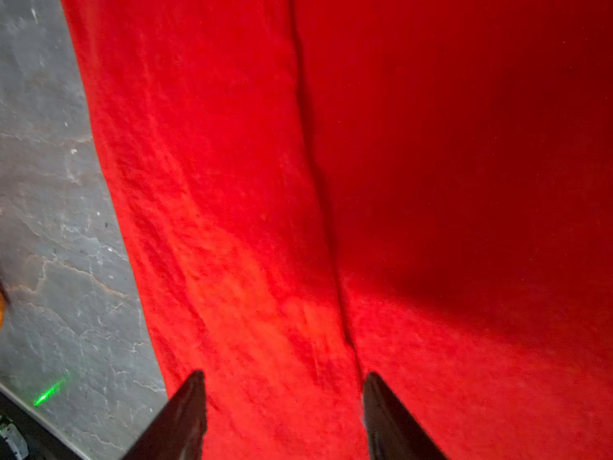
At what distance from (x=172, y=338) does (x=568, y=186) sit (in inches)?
7.79

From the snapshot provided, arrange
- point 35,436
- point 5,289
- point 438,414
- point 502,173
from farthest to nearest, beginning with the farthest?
point 35,436, point 5,289, point 438,414, point 502,173

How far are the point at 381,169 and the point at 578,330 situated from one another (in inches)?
3.45

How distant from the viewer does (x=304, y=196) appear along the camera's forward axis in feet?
0.40

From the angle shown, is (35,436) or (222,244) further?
(35,436)

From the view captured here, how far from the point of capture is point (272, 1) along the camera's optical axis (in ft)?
0.34

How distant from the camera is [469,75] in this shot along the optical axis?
0.10m

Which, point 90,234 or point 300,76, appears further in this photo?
point 90,234

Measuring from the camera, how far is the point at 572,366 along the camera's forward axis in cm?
11.2

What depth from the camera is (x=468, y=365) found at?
0.405 feet

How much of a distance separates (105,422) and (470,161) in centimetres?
31.0

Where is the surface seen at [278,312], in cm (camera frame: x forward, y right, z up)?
(14.2, -1.5, -3.9)

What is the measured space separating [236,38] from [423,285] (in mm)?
121

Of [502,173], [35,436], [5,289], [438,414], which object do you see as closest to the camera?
[502,173]

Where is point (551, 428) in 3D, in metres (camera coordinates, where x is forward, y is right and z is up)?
(0.121, 0.097, -0.074)

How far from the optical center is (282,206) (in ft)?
0.41

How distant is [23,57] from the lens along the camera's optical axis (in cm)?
14.6

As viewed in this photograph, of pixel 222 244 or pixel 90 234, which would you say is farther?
pixel 90 234

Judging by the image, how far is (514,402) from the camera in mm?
122

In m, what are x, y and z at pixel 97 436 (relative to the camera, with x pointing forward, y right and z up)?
(0.235, -0.183, -0.169)

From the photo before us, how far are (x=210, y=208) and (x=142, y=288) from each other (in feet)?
0.24

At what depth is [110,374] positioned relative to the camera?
0.669 ft

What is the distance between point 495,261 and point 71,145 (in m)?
0.22
